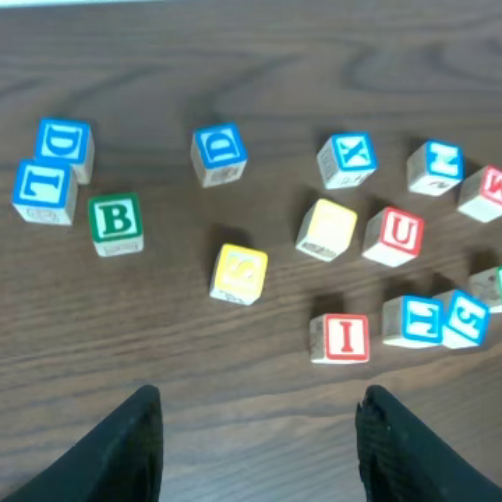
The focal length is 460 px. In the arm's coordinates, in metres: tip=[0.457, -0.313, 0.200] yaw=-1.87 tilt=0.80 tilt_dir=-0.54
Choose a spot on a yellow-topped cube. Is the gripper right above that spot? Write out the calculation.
Yellow-topped cube: pixel (240, 272)
Where the gripper would land: (176, 403)
Gap right in the picture ≈ 0.032 m
Gap up in the picture ≈ 0.078 m
Picture right, in the arm's axes = (cos(yaw), sin(yaw)) = (cos(-1.87), sin(-1.87)) = (-0.295, -0.956)
Picture up, in the arm's axes = (-sin(yaw), cos(yaw)) = (0.956, -0.295)
Move = gap right * picture right + gap up * picture up = 0.032 * (-0.295, -0.956) + 0.078 * (0.956, -0.295) = (0.065, -0.054) m
Target = tip + move = (0.457, -0.313) + (0.065, -0.054) = (0.522, -0.367) m
Distance to move = sqrt(0.065^2 + (-0.054)^2) = 0.085 m
Lined up (within 0.02 m)? 0.085 >= 0.02, so no
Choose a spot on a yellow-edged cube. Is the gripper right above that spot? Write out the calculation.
Yellow-edged cube: pixel (329, 221)
Where the gripper would land: (176, 403)
Gap right in the picture ≈ 0.092 m
Gap up in the picture ≈ 0.117 m
Picture right, in the arm's axes = (cos(yaw), sin(yaw)) = (cos(-1.87), sin(-1.87)) = (-0.295, -0.956)
Picture up, in the arm's axes = (-sin(yaw), cos(yaw)) = (0.956, -0.295)
Move = gap right * picture right + gap up * picture up = 0.092 * (-0.295, -0.956) + 0.117 * (0.956, -0.295) = (0.085, -0.122) m
Target = tip + move = (0.457, -0.313) + (0.085, -0.122) = (0.542, -0.435) m
Distance to move = sqrt(0.085^2 + (-0.122)^2) = 0.149 m
Lined up (within 0.02 m)? 0.149 >= 0.02, so no
